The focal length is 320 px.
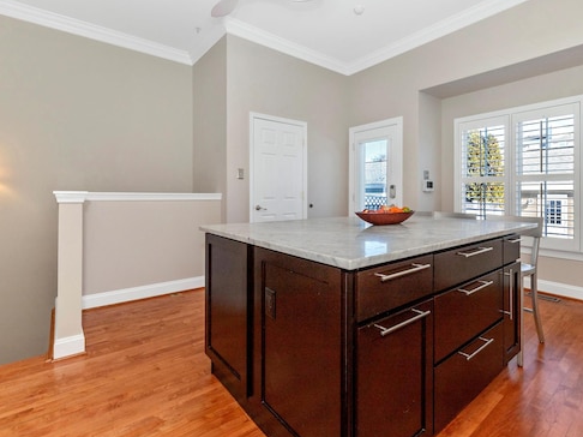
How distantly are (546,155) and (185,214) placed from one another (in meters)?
4.20

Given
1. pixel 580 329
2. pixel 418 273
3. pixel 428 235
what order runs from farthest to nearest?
pixel 580 329 → pixel 428 235 → pixel 418 273

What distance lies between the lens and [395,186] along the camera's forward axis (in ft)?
13.9

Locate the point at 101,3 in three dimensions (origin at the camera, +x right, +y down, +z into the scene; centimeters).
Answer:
(-198, -229, 346)

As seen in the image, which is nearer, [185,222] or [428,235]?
[428,235]

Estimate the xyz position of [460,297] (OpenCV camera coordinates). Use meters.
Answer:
(0.79, 0.36, 1.46)

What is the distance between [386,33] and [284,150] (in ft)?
6.46

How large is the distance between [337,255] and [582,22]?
3.28 m

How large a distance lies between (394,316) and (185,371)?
1619mm

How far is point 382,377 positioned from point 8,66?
471cm

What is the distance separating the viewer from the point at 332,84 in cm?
471

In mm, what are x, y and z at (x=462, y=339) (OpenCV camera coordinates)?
(824, 570, 1513)

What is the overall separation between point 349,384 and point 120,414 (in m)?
1.38

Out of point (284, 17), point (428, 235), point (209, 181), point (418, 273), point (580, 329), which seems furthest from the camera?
point (209, 181)

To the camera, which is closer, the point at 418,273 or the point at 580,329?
the point at 418,273

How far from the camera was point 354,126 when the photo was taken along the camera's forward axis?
481 cm

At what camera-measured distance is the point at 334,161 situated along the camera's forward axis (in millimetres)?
4847

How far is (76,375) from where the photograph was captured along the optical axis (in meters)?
2.28

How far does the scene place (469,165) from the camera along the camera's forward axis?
3950 mm

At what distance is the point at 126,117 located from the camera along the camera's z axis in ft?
14.2

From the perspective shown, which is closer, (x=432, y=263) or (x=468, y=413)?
(x=432, y=263)

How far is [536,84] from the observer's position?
3.25m

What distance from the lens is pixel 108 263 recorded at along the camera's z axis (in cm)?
365
